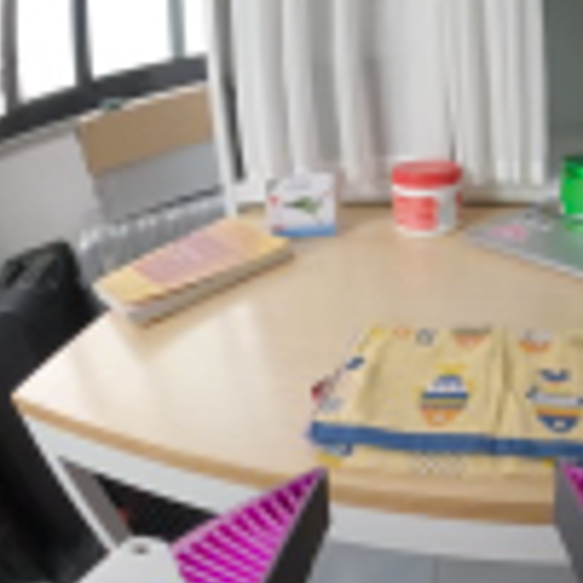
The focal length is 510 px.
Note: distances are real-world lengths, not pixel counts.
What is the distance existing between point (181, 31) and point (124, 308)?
1138 millimetres

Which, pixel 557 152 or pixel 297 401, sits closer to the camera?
pixel 297 401

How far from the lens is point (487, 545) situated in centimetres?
28.5

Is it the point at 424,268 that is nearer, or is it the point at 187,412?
the point at 187,412

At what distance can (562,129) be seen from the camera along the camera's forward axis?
3.544ft

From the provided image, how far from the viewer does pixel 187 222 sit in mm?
1131

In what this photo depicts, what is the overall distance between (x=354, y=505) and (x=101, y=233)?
94.0 cm

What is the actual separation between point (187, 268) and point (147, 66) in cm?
98.2

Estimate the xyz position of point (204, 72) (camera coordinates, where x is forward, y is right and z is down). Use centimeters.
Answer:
(140.9, -29.2, -64.3)

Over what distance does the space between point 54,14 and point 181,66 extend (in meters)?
0.47

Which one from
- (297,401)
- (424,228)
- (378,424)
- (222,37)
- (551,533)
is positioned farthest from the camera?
(222,37)

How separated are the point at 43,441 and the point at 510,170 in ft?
2.29

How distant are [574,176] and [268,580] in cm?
60.1

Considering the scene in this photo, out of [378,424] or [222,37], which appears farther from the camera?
[222,37]

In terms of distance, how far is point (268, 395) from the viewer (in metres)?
0.41

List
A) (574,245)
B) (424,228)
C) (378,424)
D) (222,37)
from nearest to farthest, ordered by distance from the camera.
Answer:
1. (378,424)
2. (574,245)
3. (424,228)
4. (222,37)

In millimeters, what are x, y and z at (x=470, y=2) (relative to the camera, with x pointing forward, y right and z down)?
(587, 224, -404)

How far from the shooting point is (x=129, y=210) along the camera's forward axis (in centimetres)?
111.4

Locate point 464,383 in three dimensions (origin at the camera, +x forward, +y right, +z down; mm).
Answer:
(356, 126, 70)

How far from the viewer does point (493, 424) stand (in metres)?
0.31

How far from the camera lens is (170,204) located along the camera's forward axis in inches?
45.20

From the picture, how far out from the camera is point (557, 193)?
666mm

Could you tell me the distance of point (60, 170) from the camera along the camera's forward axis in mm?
1236
